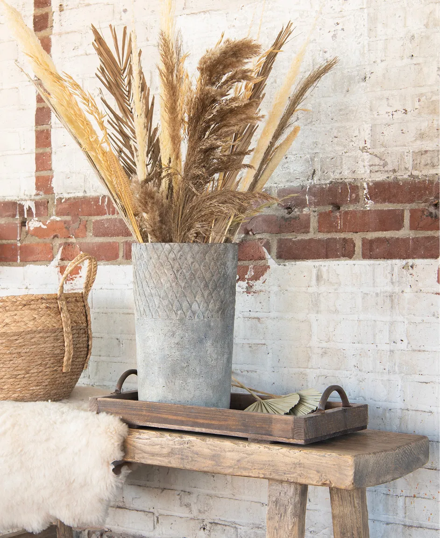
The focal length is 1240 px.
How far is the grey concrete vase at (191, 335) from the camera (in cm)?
262.0
